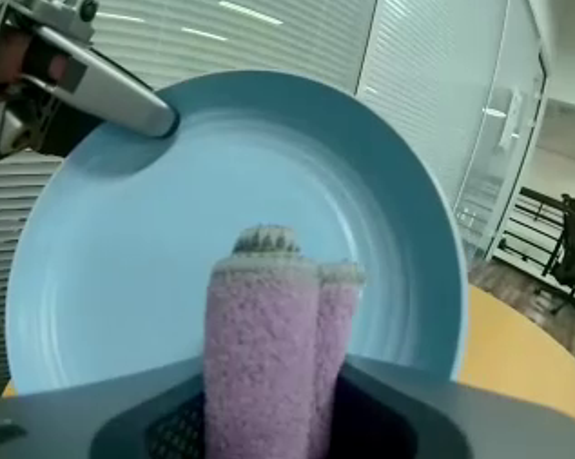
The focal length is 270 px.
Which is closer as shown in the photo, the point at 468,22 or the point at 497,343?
the point at 497,343

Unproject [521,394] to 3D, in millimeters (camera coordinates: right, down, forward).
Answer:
(389, 280, 331)

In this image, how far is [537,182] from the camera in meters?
4.979

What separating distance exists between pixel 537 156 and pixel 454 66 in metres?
6.487

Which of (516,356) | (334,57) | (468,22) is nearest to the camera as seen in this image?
(516,356)

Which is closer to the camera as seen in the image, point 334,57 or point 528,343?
point 528,343

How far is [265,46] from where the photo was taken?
546 mm

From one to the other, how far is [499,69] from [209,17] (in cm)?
166.4

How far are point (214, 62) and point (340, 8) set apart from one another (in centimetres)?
37.9

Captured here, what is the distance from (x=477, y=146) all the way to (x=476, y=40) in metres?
0.618

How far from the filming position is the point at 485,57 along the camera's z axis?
3.481 feet

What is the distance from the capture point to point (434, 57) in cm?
84.4

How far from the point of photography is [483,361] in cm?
40.4

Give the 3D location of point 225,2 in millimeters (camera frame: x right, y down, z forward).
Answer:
(-129, -469, 457)

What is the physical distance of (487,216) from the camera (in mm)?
2119

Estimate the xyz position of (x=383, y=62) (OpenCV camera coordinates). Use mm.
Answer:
(293, -509, 725)

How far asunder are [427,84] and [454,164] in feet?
1.840

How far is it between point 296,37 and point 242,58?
15.6cm

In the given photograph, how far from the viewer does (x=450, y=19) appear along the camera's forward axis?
0.807 metres

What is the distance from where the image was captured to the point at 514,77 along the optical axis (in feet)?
4.532

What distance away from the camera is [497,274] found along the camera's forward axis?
2.534 metres

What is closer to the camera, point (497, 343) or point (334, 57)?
point (497, 343)

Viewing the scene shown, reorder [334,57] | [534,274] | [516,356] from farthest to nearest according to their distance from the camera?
[534,274], [334,57], [516,356]
